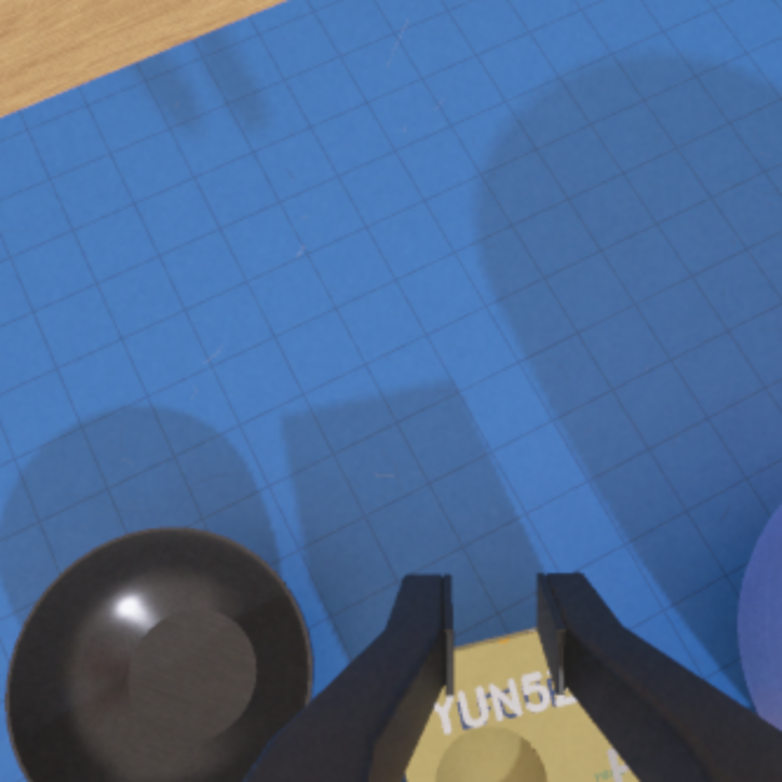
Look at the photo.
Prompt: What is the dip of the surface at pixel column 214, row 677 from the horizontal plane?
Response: 0°

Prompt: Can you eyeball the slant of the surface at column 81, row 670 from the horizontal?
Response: 41°

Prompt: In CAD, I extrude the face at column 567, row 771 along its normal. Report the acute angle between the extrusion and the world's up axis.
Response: 0°

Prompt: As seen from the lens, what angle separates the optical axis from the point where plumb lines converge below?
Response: 19°

